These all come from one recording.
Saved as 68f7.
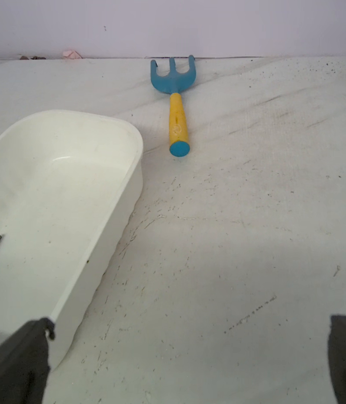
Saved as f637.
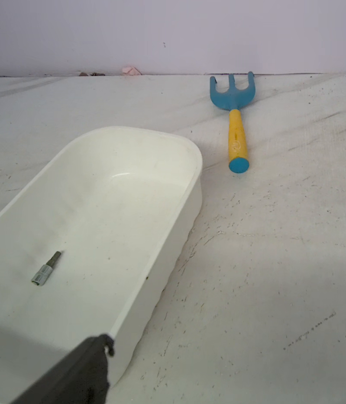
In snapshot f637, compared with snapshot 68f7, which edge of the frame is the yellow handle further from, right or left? left
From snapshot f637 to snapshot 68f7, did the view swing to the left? no
